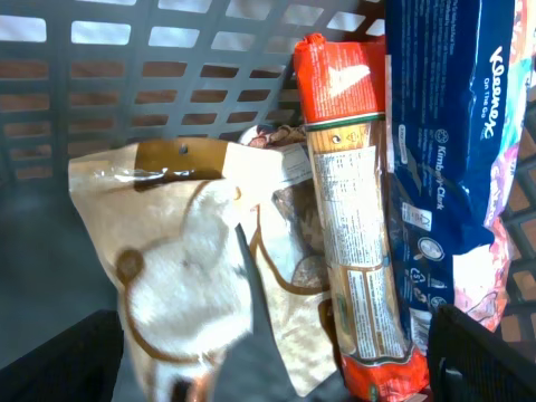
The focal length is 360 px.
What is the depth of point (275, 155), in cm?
29.1
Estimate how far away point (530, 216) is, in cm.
27.3
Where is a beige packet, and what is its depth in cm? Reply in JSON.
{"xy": [124, 193], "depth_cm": 24.9}
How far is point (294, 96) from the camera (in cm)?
27.7
